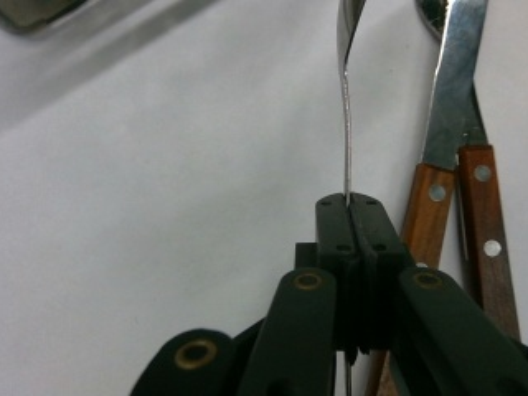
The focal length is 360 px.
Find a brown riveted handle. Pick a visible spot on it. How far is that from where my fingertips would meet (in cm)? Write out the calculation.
Where the fingertips would meet: at (347, 222), depth ≈ 11.4 cm
Brown riveted handle: at (485, 236), depth ≈ 12.6 cm
Ahead = object depth − fingertip depth = 12.6 − 11.4 = 1.2 cm
Right of the fingertips ≈ 5.0 cm
Down from the fingertips ≈ 0.6 cm
Total distance = √(ahead² + right² + down²) = √(1.2² + 5.0² + 0.6²) = 5.2 cm
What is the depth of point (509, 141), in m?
0.137
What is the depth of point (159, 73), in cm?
13.0
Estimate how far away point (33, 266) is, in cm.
12.3
